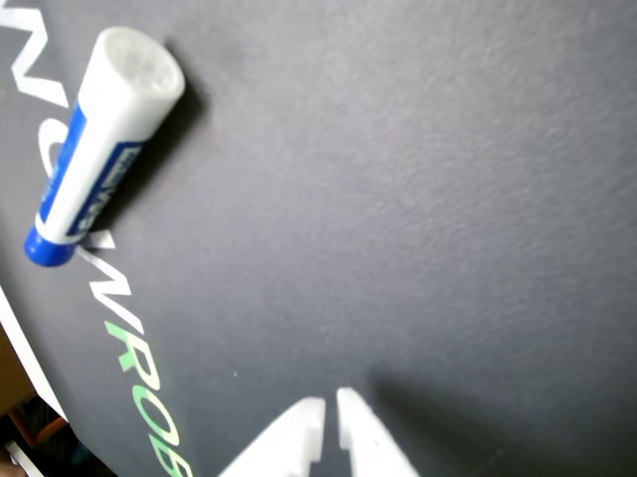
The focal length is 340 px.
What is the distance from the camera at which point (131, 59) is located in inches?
2.95

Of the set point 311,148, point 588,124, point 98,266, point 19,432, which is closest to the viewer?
point 588,124

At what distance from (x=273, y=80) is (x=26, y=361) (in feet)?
1.312

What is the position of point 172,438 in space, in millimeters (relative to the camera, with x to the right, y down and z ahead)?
(-77, 105, 185)

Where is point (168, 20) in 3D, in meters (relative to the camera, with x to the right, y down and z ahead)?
(-0.034, -0.052, 0.080)

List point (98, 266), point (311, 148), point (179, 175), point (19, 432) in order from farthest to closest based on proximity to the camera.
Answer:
point (19, 432), point (98, 266), point (179, 175), point (311, 148)

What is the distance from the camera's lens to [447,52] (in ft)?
0.176

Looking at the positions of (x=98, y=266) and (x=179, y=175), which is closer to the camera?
(x=179, y=175)

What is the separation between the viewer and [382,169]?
6.6 cm

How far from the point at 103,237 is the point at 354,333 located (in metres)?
0.112

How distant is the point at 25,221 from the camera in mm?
181

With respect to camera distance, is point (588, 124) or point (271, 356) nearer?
point (588, 124)

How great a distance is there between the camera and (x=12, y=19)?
117mm

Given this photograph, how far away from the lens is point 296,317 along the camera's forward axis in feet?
0.314

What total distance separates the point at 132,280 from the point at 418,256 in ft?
0.390

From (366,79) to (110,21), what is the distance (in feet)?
0.248

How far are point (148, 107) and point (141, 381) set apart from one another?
15.1cm

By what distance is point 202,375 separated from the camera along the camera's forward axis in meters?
0.139

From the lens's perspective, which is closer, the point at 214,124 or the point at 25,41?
the point at 214,124

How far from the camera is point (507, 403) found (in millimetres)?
71

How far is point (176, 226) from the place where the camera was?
110 millimetres

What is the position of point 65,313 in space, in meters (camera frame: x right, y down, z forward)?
(-0.148, 0.042, 0.204)
